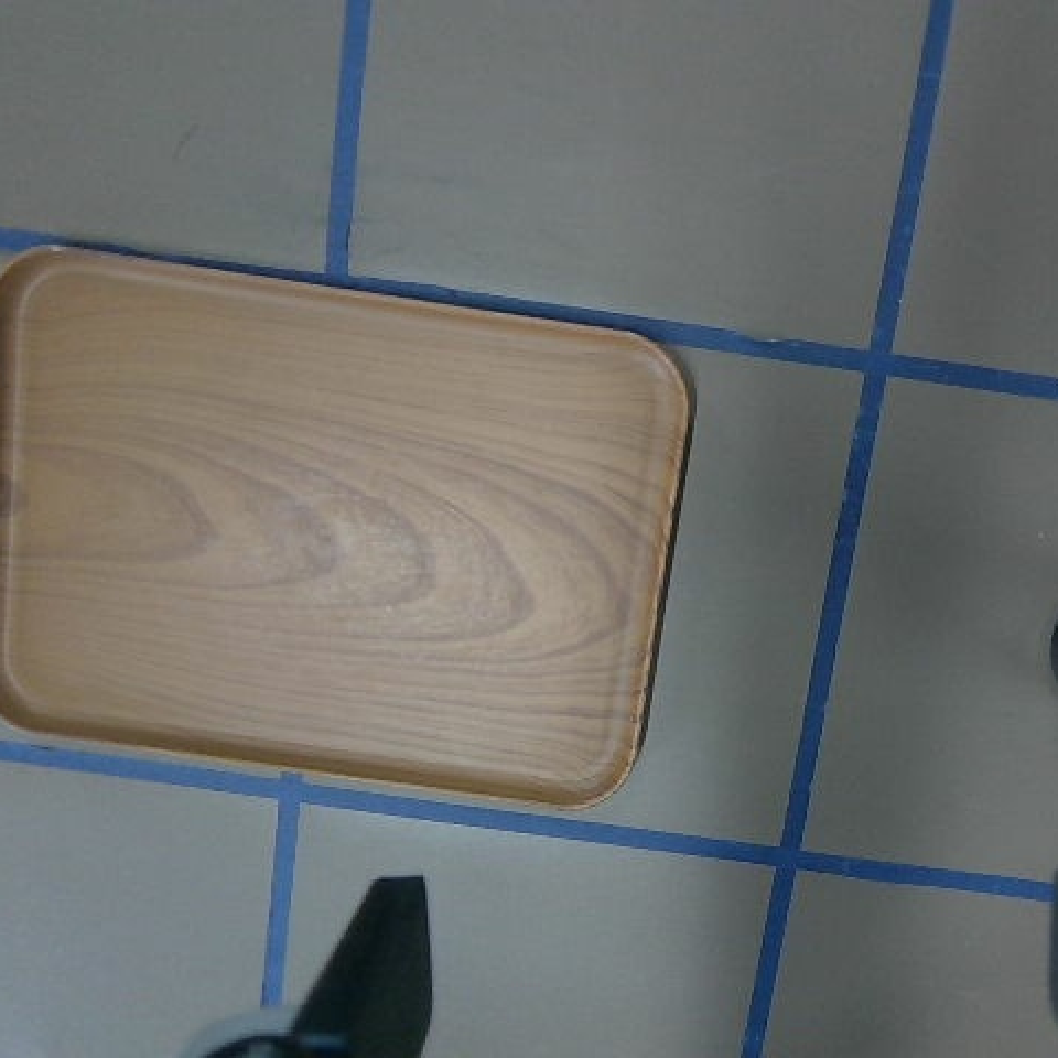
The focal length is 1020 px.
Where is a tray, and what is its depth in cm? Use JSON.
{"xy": [303, 527], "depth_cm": 46.8}
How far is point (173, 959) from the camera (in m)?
0.508
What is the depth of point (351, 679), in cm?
48.0
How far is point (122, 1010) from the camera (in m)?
0.514
